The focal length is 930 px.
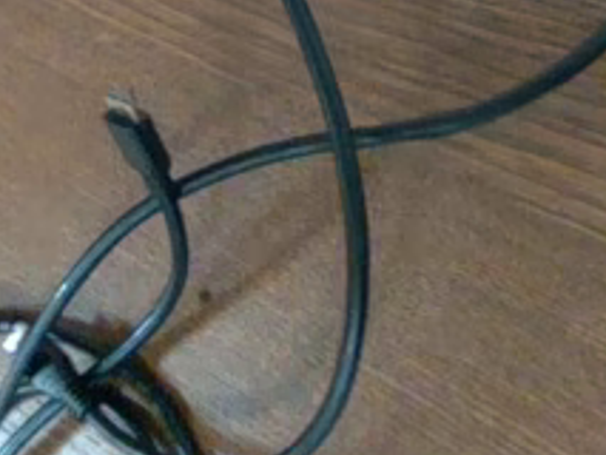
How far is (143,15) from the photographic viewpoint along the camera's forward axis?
1.126ft

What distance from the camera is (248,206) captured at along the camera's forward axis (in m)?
0.304

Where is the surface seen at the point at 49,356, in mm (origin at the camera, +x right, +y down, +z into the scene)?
(-90, 46, 319)

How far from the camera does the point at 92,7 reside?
35.8cm

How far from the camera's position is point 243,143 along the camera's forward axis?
310mm

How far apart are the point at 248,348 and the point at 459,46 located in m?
0.112

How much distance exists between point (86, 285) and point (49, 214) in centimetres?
3.6

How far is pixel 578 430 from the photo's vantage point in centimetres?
24.4

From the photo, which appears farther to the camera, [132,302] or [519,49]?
[132,302]

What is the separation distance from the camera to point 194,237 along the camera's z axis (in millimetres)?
313

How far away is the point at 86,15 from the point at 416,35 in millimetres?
141

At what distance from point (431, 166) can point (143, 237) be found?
0.106 metres

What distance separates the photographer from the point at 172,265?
12.40 inches

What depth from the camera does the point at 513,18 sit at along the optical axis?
273 mm

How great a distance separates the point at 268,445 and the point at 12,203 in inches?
5.89

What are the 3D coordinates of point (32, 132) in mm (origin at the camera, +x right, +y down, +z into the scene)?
(-109, -38, 361)

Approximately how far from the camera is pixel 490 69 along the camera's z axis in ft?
0.898

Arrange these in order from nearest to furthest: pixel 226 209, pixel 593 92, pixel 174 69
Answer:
pixel 593 92, pixel 226 209, pixel 174 69

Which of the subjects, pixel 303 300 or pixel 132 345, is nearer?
pixel 303 300

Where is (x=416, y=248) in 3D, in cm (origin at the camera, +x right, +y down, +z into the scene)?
(3.2, 0.6, 27.4)

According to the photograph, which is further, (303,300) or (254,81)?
(254,81)

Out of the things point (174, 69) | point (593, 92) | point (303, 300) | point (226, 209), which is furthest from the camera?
point (174, 69)

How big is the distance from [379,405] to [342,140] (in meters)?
0.080
